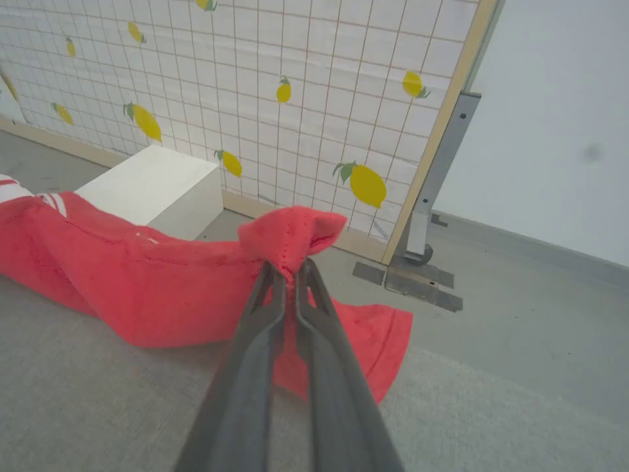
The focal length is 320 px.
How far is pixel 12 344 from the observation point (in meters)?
0.196

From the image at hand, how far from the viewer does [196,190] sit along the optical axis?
0.755m

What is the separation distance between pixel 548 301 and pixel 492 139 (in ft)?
1.304

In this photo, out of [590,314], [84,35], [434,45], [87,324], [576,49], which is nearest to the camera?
[87,324]

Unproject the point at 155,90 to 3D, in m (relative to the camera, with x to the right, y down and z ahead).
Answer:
(-0.380, -0.350, 0.735)

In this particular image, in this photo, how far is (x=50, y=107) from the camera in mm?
903

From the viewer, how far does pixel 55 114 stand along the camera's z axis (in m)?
0.917

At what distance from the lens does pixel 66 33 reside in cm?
71.5

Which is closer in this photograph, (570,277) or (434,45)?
(434,45)

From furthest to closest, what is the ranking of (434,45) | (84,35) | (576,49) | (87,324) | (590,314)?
1. (590,314)
2. (84,35)
3. (576,49)
4. (434,45)
5. (87,324)

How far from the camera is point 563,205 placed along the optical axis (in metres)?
0.777

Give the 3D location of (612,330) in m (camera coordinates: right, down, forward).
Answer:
(0.656, 0.207, 0.761)

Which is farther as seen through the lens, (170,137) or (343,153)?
(170,137)

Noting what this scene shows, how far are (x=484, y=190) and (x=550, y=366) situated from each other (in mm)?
396

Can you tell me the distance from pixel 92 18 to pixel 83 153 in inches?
18.41

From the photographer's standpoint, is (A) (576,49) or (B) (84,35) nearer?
(A) (576,49)

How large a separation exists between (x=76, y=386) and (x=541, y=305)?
0.902 metres

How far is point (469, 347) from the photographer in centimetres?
68.9

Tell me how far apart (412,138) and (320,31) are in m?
0.247

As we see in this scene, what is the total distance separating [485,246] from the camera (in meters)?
0.912

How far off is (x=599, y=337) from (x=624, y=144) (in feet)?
1.322

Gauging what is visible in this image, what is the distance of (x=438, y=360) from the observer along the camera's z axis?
262 mm

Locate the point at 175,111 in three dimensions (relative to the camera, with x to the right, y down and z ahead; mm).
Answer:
(-338, -305, 754)
